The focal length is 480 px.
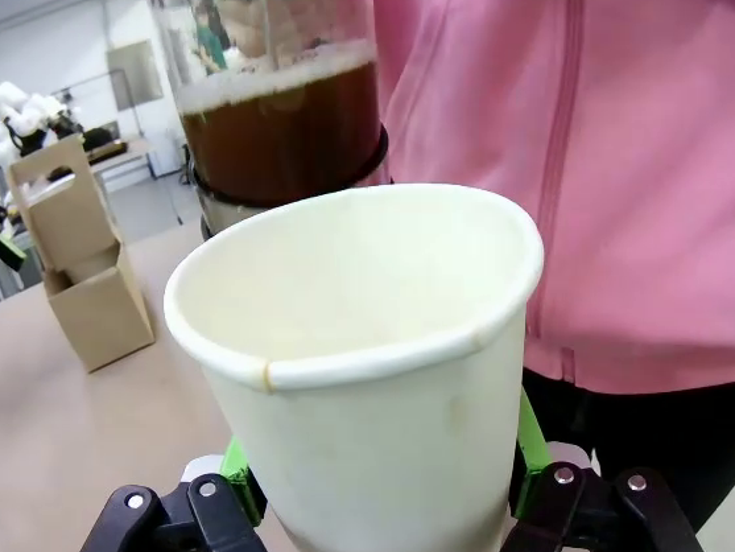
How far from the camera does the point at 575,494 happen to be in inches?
3.45

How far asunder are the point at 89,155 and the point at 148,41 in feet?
14.43

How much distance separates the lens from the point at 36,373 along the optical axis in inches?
17.59

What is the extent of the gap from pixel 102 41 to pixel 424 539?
650.0cm

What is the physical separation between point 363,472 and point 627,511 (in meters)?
0.06

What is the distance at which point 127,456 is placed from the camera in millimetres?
322

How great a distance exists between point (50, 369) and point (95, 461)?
196 millimetres

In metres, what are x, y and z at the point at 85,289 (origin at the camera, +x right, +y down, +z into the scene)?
(-0.271, 0.012, 0.407)

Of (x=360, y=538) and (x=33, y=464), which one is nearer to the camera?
(x=360, y=538)

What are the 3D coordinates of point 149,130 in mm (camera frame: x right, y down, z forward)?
(-2715, -1841, 5417)

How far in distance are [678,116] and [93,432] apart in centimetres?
45.6

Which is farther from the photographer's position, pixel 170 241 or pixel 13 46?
pixel 13 46

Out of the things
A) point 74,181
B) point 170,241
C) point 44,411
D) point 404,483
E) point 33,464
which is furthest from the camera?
point 170,241

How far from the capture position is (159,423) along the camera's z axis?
354mm

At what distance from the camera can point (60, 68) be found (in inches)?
182.98

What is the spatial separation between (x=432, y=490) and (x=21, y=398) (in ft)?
1.67

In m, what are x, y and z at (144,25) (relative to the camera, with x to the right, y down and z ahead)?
(-2.798, -3.185, 5.053)

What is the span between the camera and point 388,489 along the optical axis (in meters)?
0.08

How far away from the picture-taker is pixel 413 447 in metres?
0.07

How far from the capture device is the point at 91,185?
0.46 m

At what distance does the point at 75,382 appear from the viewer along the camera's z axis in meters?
0.42

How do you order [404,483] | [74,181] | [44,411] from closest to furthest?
1. [404,483]
2. [44,411]
3. [74,181]

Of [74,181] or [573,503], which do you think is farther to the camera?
[74,181]
